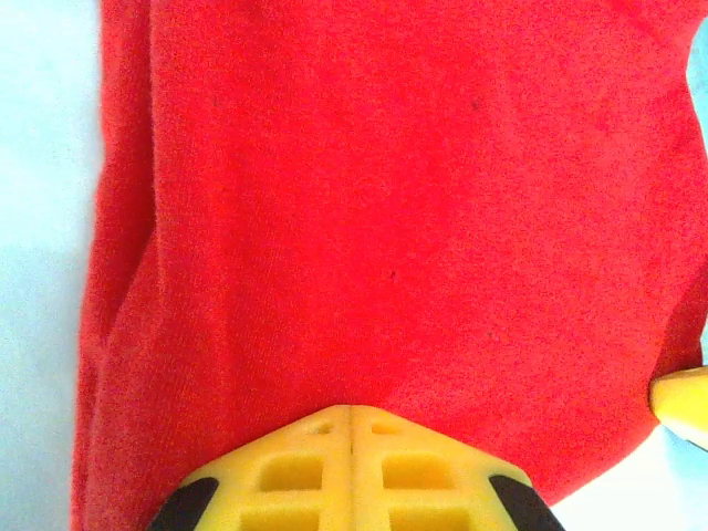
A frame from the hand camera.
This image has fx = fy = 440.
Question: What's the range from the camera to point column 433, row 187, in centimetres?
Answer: Roughly 12.1 centimetres from the viewpoint.

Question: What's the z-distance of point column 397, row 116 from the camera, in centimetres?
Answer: Depth: 11.5 centimetres.

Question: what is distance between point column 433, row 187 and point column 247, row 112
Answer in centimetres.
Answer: Looks like 5.5 centimetres.

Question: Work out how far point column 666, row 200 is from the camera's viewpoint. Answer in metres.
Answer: About 0.206 metres.

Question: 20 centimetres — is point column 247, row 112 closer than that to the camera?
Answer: yes

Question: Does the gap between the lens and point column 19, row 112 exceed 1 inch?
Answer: yes

